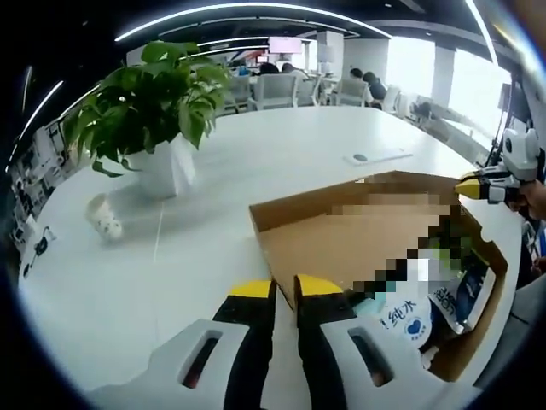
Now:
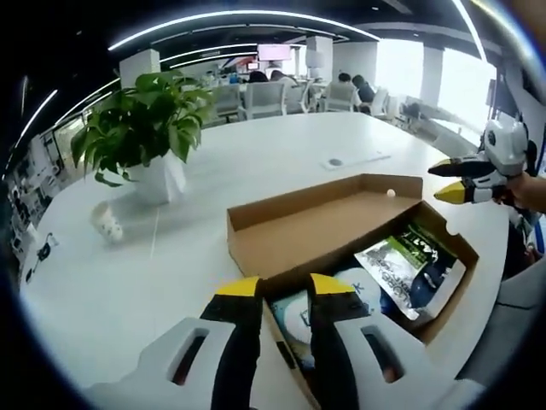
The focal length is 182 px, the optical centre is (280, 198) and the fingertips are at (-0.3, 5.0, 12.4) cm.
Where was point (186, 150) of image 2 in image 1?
[199, 134]
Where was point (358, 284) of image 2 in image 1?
[409, 298]
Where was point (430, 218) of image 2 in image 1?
[466, 223]
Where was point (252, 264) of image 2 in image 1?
[280, 268]
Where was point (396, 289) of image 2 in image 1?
[444, 302]
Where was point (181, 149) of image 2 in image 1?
[193, 133]
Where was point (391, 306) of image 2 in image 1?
[440, 319]
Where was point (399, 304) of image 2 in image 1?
[447, 317]
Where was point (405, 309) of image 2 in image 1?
[453, 323]
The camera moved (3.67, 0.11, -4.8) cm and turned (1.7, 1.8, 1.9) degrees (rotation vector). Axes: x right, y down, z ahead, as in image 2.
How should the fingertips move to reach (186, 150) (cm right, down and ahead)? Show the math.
Match in image 1: (199, 134)
Lens distortion: too large to triangulate
Estimated depth ≈ 27.1 cm
Right of the camera ≈ -16.0 cm
Down from the camera ≈ -8.1 cm
From the fingertips = (right, down, depth) - fingertips = (-16.0, -8.1, 27.1) - (-0.3, 5.0, 12.4) = (-15.7, -13.1, 14.7) cm
Between the fingers? no
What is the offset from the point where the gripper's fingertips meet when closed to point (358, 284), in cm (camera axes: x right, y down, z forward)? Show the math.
Match in image 1: (409, 298)
Lens distortion: too large to triangulate
Estimated depth ≈ 17.2 cm
Right of the camera ≈ 8.7 cm
Down from the camera ≈ 9.5 cm
From the fingertips = (right, down, depth) - fingertips = (8.7, 9.5, 17.2) - (-0.3, 5.0, 12.4) = (9.0, 4.5, 4.8) cm
Between the fingers? no
